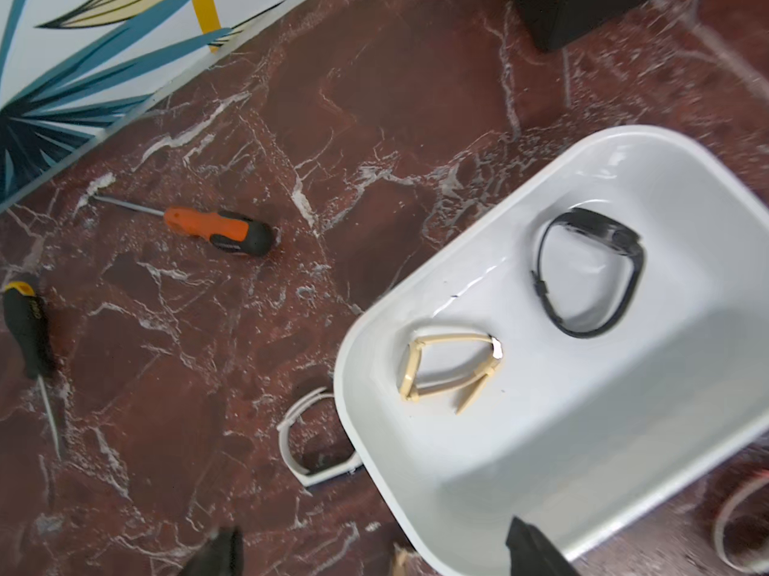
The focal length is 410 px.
- To approach the black watch at <605, 230> from the side facing the tan-strap watch at <413, 368>, do I come in from the left or right, in the camera view?
= left
- In a swap of the black watch at <605, 230> and the tan-strap watch at <413, 368>, is the tan-strap watch at <413, 368>'s trip across the image toward the right or left?
= right
